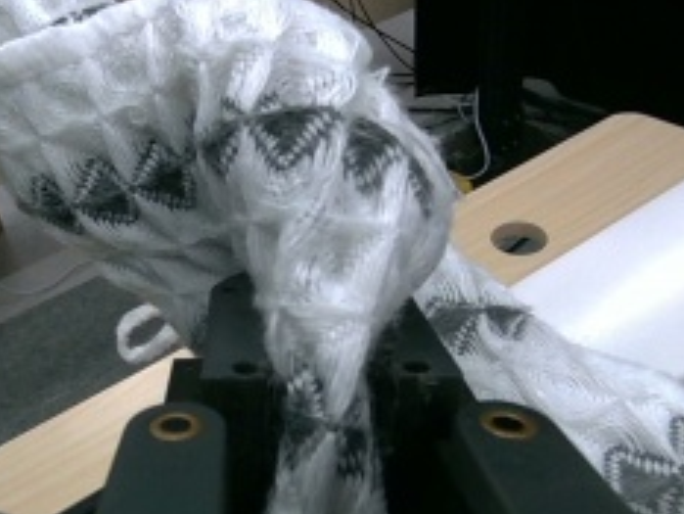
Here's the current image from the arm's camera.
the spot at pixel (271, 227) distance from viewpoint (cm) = 8
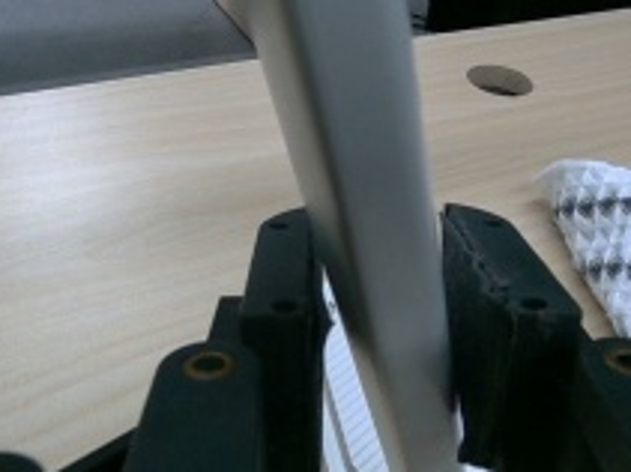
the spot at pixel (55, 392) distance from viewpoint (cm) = 25
